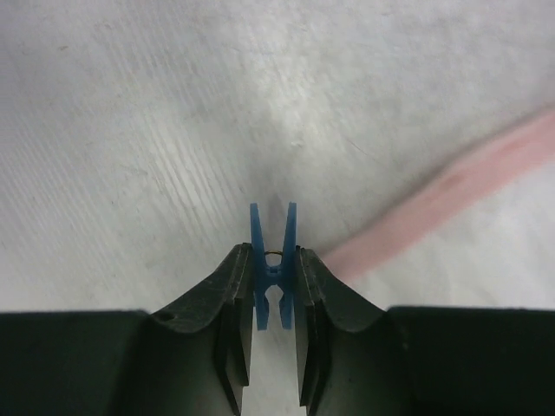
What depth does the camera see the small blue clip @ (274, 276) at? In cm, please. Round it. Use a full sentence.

The range from the camera to the small blue clip @ (274, 276) is 14 cm.

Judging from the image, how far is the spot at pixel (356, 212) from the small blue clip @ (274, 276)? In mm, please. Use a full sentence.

The straight-line distance between the spot at pixel (356, 212) and the small blue clip @ (274, 276) is 55 mm.

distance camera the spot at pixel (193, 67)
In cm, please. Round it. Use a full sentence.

The camera is separated from the spot at pixel (193, 67) by 16 cm.

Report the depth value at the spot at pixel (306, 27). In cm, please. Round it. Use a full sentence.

Measured from the camera, the spot at pixel (306, 27) is 15 cm away.

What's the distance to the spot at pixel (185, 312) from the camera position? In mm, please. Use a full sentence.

From the lens, the spot at pixel (185, 312) is about 76 mm away.

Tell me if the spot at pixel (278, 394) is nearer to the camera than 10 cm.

No

